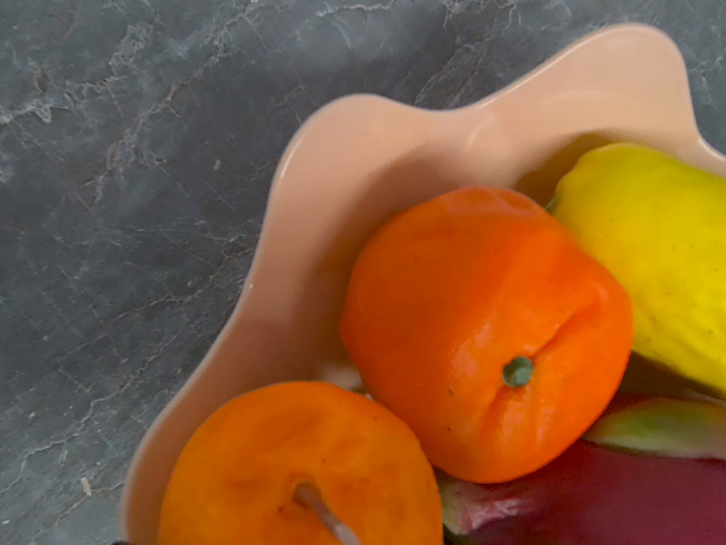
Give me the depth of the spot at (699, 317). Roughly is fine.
Roughly 131 mm
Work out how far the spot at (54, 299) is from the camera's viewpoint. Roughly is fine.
Roughly 162 mm
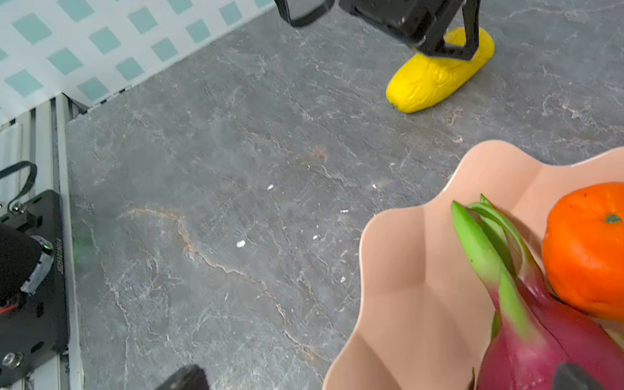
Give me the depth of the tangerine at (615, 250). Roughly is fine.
Roughly 155 mm
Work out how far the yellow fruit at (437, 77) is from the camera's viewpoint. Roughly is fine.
Roughly 325 mm
